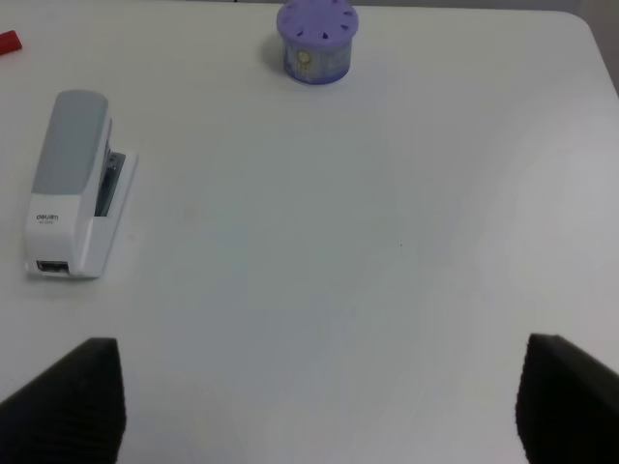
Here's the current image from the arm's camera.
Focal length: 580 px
How far is the purple cylinder at (317, 41) from me, looking through this camera in millimetres? Answer in a sentence.
Answer: From the viewpoint of this photo, the purple cylinder at (317, 41) is 511 millimeters away.
Let me check the distance from the stapler at (73, 183) to the surface at (145, 150). Use millimetres. Answer in a sentence.
Answer: The distance from the stapler at (73, 183) to the surface at (145, 150) is 124 millimeters.
From where this photo was taken, how far away is the stapler at (73, 183) in millimetres? Answer in a sentence.
Answer: The stapler at (73, 183) lies at roughly 402 millimeters from the camera.
need distance the surface at (18, 320) to the purple cylinder at (317, 41)
Use millimetres. Answer in a sentence.
Answer: Going straight from the surface at (18, 320) to the purple cylinder at (317, 41) covers 327 millimeters.
Tell me: the surface at (191, 59) or the surface at (314, 294), which is nearer the camera? Answer in a sentence.
Answer: Looking at the surface at (191, 59) and the surface at (314, 294), what sits nearer the lens is the surface at (314, 294).
Which of the surface at (18, 320) and the surface at (331, 53) is the camera farther from? Answer in a sentence.
Answer: Ranking the surface at (18, 320) and the surface at (331, 53) by depth, the farther comes out as the surface at (331, 53).
How far is the surface at (145, 150) from me, looking through this camera in millimetres? Answer in a sentence.
Answer: The camera sees the surface at (145, 150) at a depth of 519 millimeters.
Estimate the real-world distance between the surface at (331, 53) and the surface at (191, 59). Use millimetres. Answer in a sentence.
Answer: Measured point to point, the surface at (331, 53) and the surface at (191, 59) are 157 millimeters apart.
